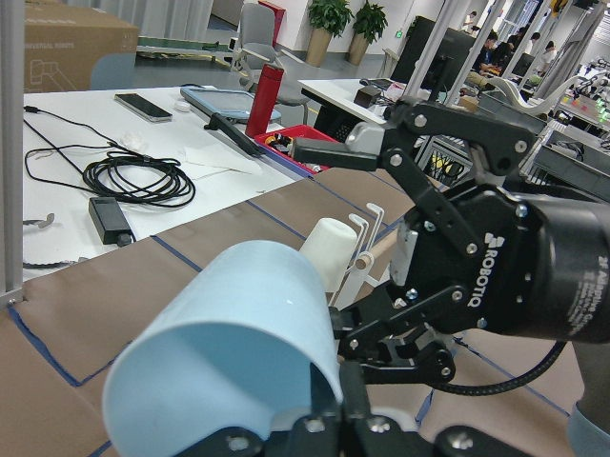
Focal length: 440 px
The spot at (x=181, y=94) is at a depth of 146 cm.
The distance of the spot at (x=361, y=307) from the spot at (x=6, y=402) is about 39 cm.
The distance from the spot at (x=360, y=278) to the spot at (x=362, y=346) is 31 cm.
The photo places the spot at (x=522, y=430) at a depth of 63 cm.
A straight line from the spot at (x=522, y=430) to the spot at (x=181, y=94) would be 132 cm long.
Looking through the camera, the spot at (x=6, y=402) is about 42 cm away.
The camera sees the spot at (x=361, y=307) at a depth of 24 cm.
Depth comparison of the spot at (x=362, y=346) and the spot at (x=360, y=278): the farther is the spot at (x=360, y=278).
